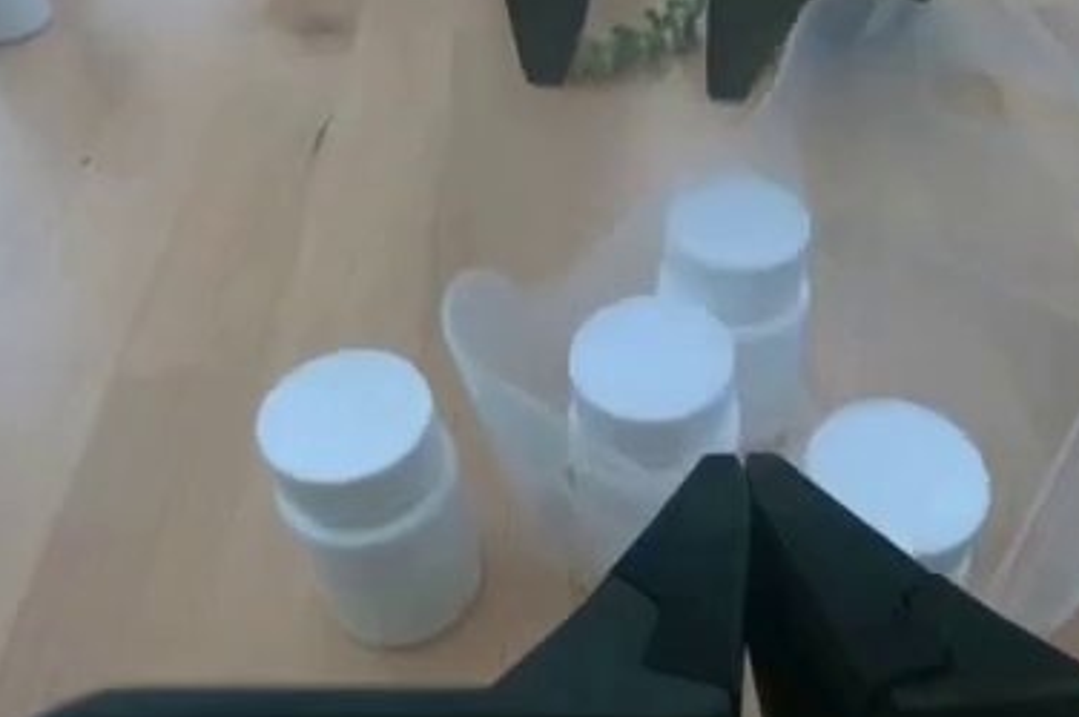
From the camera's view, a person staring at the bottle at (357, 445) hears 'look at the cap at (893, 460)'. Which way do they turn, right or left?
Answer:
right
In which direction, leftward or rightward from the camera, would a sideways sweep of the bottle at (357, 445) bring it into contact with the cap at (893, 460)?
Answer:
rightward
